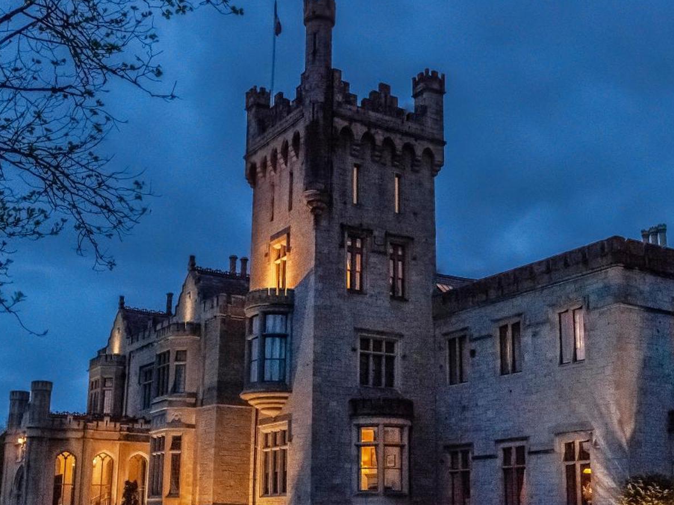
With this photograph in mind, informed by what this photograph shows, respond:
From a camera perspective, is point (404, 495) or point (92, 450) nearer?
point (404, 495)

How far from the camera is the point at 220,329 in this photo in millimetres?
37962

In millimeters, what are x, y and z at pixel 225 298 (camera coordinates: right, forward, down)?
(-4778, 38642, 2008)

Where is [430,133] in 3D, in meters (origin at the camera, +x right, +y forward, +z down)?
(3.92, 37.53, -4.97)

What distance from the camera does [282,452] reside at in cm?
3448

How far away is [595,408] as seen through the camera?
27755mm

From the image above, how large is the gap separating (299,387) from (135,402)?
18.7 metres

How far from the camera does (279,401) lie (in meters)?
34.3

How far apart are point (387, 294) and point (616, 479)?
11904 millimetres

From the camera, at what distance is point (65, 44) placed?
37.6 feet

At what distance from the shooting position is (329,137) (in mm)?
34769

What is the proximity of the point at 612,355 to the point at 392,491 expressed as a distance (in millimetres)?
9848

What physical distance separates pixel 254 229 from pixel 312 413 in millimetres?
10063

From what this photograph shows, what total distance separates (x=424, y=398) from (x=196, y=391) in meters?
10.5

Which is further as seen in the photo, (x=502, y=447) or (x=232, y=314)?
(x=232, y=314)

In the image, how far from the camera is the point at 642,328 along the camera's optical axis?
91.0ft

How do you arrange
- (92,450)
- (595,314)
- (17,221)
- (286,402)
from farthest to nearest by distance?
(92,450)
(286,402)
(595,314)
(17,221)

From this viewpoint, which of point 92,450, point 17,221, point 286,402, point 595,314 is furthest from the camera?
point 92,450

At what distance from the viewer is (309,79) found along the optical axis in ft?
116

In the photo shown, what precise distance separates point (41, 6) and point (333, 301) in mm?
22999

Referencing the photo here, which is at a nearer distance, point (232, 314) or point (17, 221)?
point (17, 221)

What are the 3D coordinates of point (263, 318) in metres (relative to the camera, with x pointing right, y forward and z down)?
(-2.85, 34.82, 2.58)

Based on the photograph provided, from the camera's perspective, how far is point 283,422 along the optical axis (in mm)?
34191
